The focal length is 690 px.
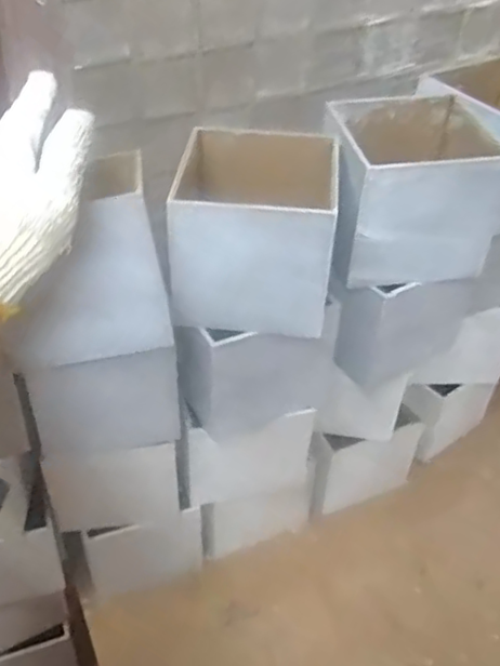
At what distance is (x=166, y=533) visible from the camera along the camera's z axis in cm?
66.4

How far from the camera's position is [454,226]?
52.9 centimetres

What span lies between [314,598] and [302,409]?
0.227 meters

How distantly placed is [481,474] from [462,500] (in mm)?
43

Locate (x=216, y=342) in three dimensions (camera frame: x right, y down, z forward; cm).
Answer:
(-2.5, 0.7, 51.0)

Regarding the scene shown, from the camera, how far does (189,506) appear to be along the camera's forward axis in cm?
65.0

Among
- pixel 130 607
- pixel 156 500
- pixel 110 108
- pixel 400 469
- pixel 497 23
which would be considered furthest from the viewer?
pixel 497 23

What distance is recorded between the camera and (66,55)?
1.106 metres

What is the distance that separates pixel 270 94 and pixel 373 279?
826 mm

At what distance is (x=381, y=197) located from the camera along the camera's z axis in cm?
50.7

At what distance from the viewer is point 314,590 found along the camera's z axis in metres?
0.715

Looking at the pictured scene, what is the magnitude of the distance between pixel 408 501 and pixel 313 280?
15.97 inches

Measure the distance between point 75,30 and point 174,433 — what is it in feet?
2.619

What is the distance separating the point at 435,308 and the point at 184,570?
1.205ft

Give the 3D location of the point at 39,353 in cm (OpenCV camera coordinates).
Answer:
(-14.0, 1.3, 45.3)

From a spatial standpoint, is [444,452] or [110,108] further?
[110,108]

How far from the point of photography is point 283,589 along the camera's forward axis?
71.4 cm

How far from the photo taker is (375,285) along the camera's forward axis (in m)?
0.561

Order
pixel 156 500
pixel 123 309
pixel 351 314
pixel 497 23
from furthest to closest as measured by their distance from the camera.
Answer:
pixel 497 23 > pixel 156 500 > pixel 351 314 > pixel 123 309

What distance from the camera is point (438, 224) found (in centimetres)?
52.8

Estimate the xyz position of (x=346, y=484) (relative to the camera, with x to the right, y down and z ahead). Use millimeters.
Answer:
(101, 161, 752)

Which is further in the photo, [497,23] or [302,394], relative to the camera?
[497,23]

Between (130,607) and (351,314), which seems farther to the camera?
(130,607)
